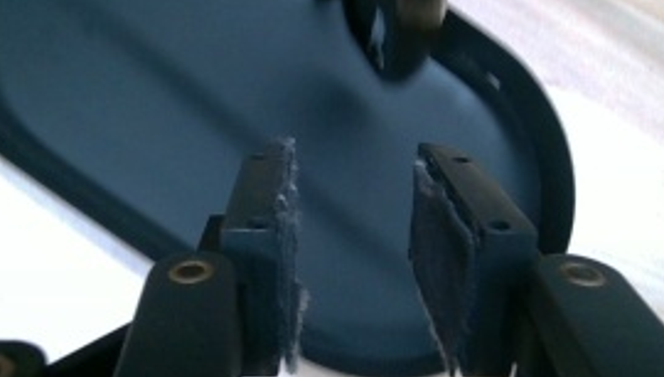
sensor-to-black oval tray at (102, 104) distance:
24.1 cm
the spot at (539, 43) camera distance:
25.7 cm
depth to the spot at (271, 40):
24.7 cm
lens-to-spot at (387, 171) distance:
24.7 cm
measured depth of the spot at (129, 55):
24.3 cm
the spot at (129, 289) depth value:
23.7 cm
